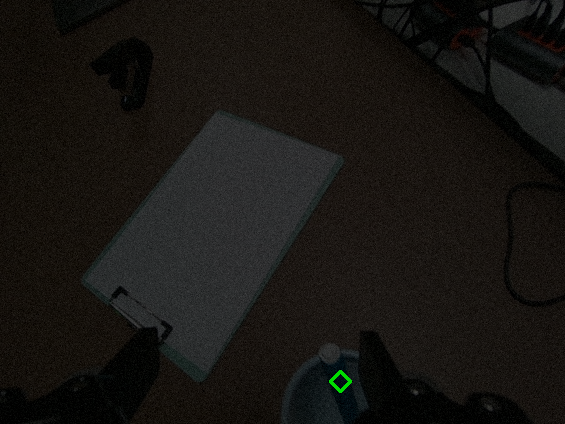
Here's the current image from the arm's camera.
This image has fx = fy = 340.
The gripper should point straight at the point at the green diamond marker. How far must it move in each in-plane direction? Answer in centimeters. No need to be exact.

5 to the right; 6 down

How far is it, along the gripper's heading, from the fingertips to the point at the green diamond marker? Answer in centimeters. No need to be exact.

7

